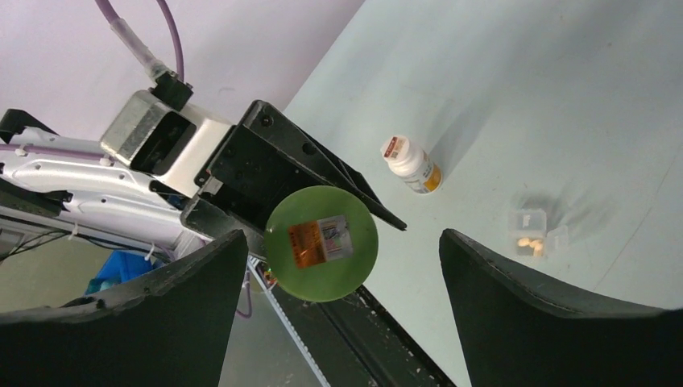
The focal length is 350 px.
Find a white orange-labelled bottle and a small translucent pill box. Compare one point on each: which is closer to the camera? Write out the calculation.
White orange-labelled bottle: pixel (411, 165), depth ≈ 44.5 cm
Small translucent pill box: pixel (531, 231), depth ≈ 40.2 cm
Compare the depths: 40.2 < 44.5
Closer: small translucent pill box
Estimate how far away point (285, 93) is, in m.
0.84
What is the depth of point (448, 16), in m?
0.62
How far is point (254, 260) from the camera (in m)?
0.68
